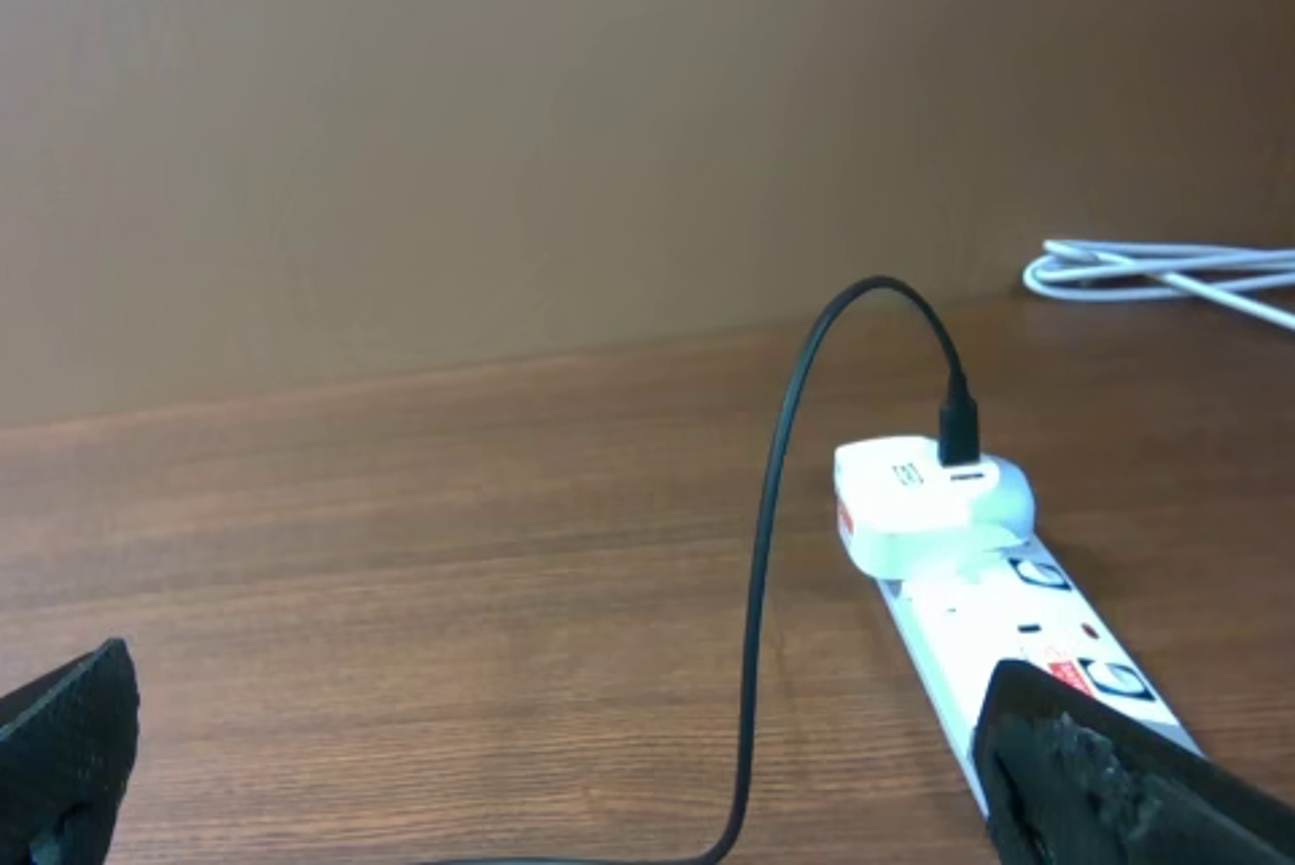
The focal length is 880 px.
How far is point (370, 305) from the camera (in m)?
0.62
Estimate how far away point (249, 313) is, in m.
0.62
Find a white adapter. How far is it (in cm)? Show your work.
Location: (935, 524)
Edges: (911, 655), (1066, 574)
Size in pixels = √((1066 − 911)² + (655 − 574)²) = 175 px
True size ≈ 6.8 cm
Depth = focal length × true size / size in pixels = 880 × 6.8 / 175 = 34.2 cm
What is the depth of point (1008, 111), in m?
0.56
